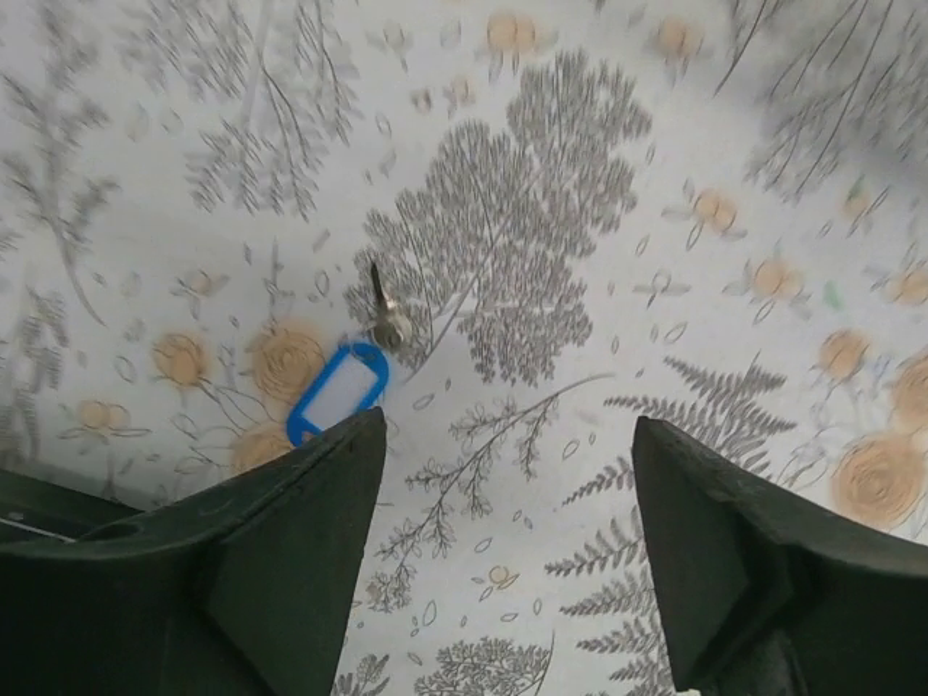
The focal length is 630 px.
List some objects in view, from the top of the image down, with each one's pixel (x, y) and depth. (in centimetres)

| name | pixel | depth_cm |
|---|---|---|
| dark metallic object | [390, 329] | 23.0 |
| blue key tag | [357, 374] | 22.9 |

